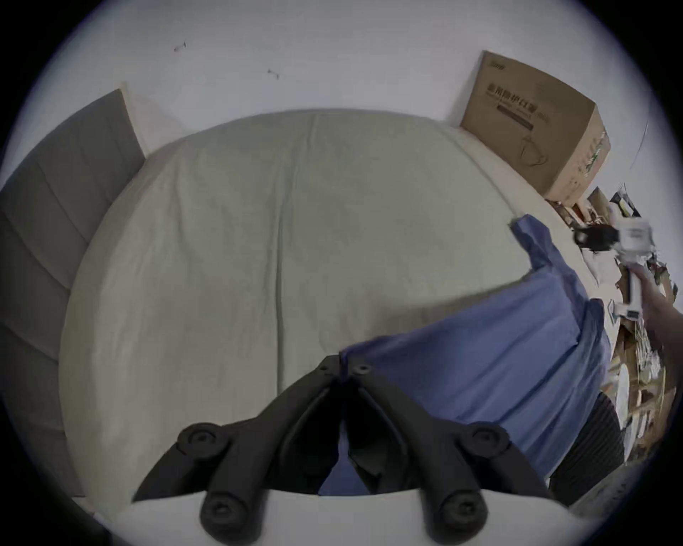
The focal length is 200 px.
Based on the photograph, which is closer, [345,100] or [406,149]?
[406,149]

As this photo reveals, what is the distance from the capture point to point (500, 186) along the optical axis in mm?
410

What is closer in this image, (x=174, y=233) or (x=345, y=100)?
(x=174, y=233)

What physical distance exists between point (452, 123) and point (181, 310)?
1.247 meters

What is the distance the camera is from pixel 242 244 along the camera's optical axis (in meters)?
0.241

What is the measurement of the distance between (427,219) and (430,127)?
61.3 cm

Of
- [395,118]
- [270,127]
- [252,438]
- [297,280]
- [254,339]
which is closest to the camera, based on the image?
[252,438]

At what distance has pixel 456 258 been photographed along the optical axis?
0.830 ft

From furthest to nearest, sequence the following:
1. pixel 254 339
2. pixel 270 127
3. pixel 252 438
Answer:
pixel 270 127
pixel 254 339
pixel 252 438

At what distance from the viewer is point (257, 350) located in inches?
6.97

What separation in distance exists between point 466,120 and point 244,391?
1.276 meters

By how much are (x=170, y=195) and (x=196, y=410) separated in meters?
0.399

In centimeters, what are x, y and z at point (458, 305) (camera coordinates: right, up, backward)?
(14.1, -3.8, -21.7)

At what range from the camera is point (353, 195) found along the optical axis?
0.996 feet

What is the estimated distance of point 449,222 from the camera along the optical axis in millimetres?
292

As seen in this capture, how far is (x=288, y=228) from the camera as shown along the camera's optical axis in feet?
0.848

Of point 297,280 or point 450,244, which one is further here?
point 450,244

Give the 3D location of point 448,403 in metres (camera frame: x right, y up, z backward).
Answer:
(0.116, -0.142, -0.173)

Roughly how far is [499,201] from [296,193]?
449mm

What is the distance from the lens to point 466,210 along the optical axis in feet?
1.036

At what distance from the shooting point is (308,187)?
0.308 metres

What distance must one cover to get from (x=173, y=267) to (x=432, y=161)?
555mm

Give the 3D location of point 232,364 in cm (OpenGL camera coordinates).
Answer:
(-10.8, -8.9, -16.7)
